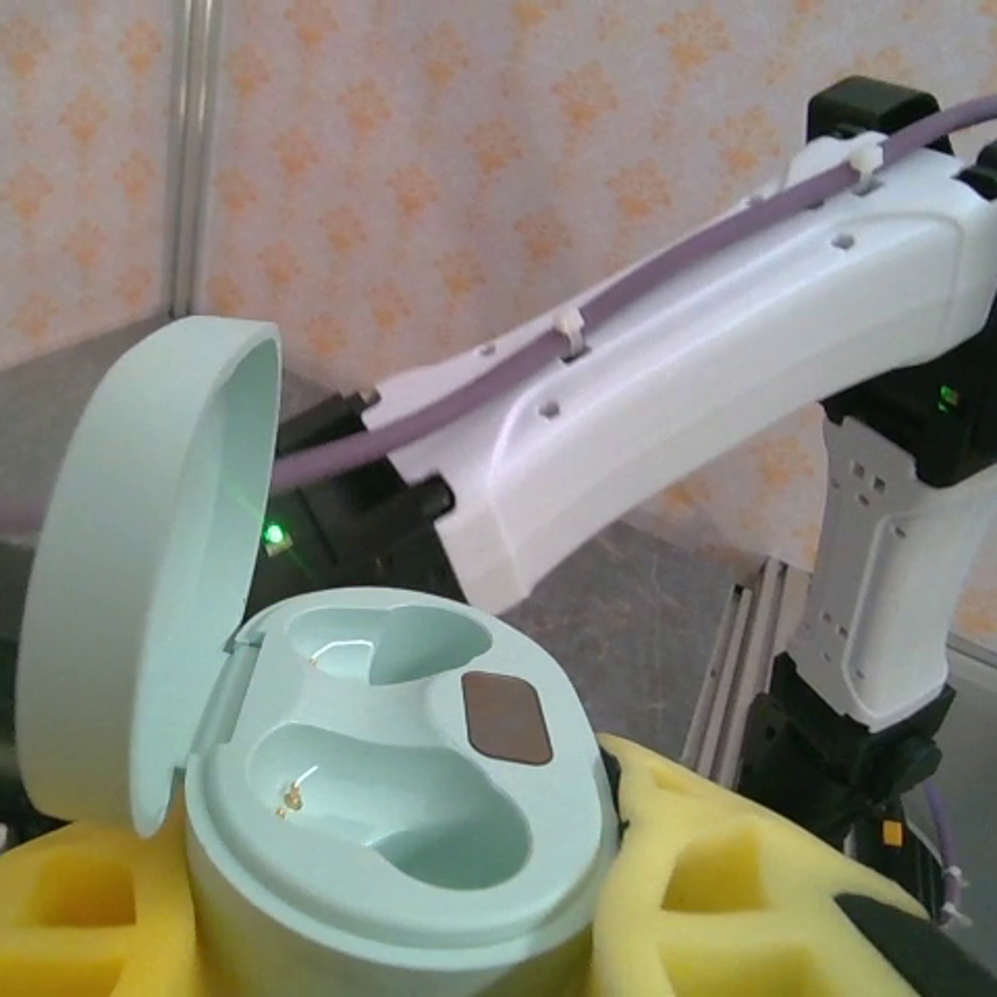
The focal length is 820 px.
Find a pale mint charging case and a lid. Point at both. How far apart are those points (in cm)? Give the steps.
Pale mint charging case: at (385, 767), depth ≈ 7.8 cm
Lid: at (158, 499), depth ≈ 5.8 cm
Gap in the image plane ≈ 3.0 cm
Depth gap = 7.8 - 5.8 = 2.0 cm
Straight-line distance = √(gap in the image plane² + depth gap²) = √(3.0² + 2.0²) = 3.6 cm
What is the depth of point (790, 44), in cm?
62.4
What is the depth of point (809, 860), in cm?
6.6
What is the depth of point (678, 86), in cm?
67.1
